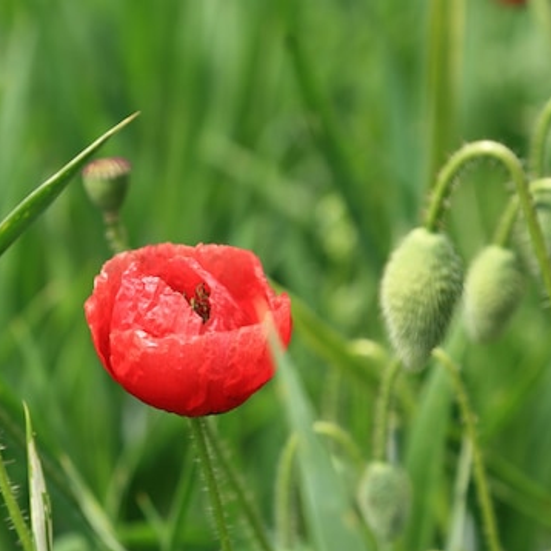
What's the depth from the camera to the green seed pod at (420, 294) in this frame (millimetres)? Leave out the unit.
393
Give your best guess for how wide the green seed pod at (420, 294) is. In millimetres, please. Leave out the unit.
13
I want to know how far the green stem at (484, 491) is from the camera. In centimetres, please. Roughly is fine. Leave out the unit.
40
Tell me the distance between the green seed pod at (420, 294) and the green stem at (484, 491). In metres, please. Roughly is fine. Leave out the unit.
0.04
